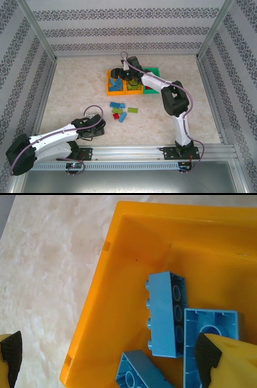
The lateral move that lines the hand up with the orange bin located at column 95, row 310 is 0.008 m to the left.
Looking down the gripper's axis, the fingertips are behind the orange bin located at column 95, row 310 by 0.062 m.
